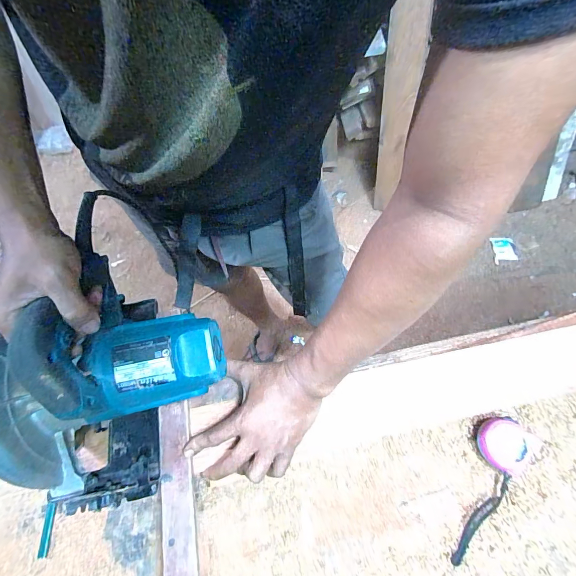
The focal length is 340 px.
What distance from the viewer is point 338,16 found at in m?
0.255

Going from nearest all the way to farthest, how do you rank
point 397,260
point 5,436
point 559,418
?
1. point 397,260
2. point 5,436
3. point 559,418

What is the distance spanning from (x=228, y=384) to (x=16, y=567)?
0.376 metres

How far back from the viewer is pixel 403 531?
1.486ft

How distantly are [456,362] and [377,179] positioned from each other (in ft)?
3.186

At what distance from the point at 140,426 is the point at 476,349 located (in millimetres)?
500

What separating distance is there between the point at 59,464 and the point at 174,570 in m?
0.164

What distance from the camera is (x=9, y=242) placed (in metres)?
0.297

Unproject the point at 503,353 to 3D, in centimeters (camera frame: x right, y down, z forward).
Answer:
(32.5, 10.0, 50.5)

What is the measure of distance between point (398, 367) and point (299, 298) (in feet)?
0.673

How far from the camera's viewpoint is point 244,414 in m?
0.377

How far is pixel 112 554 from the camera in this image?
1.495 ft

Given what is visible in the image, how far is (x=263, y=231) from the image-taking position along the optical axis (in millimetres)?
496

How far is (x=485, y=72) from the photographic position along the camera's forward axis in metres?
0.174

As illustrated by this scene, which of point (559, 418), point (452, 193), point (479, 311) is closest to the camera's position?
point (452, 193)

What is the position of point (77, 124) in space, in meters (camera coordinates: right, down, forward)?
(-0.187, -0.145, 0.297)

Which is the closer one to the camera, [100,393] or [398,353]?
[100,393]

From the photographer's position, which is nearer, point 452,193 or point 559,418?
point 452,193

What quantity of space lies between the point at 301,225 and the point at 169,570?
440 millimetres

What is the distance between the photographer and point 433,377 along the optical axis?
1.757 ft

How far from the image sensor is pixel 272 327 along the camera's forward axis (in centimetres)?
113.7

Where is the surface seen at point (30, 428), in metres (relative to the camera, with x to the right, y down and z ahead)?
(-0.251, 0.137, 0.327)

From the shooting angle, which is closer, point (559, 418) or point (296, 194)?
point (296, 194)
